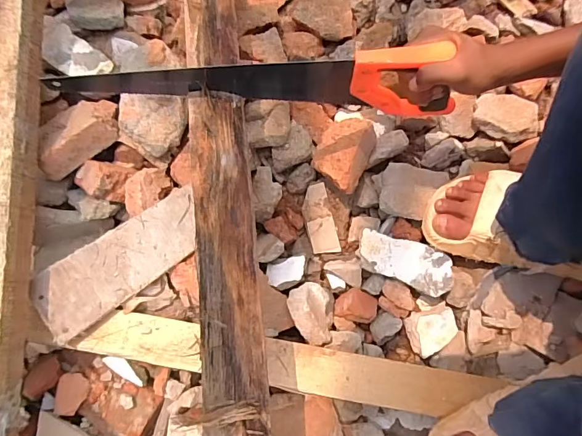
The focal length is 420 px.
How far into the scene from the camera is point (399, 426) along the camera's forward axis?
594 millimetres

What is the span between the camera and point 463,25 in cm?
62.7

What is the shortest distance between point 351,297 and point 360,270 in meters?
0.041

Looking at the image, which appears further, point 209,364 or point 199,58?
point 199,58

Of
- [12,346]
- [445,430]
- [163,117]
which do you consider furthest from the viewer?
[163,117]

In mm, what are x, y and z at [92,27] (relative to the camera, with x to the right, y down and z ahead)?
(-297, -286, 631)

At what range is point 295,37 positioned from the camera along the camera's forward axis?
630 mm

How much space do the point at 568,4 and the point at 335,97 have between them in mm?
436

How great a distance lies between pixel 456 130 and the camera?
63.4 cm

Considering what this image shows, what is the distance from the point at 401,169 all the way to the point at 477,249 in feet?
0.482

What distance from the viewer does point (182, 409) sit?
0.559 m

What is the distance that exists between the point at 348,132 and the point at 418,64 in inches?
6.62

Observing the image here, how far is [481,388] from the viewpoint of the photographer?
0.526 m

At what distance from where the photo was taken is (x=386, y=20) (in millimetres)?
622

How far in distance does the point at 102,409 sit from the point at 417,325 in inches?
17.33

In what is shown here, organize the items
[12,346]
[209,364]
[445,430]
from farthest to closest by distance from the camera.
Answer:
1. [445,430]
2. [12,346]
3. [209,364]

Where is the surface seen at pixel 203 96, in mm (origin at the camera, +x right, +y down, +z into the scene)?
(-99, -138, 477)

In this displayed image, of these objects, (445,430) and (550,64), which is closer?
(550,64)

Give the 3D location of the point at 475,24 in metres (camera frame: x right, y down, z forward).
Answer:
(0.278, -0.293, 0.636)

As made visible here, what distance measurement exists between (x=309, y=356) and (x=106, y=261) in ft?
0.932

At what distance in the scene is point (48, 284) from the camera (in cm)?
51.7

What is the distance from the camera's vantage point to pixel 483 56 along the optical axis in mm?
413

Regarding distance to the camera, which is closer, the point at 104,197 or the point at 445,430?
the point at 445,430
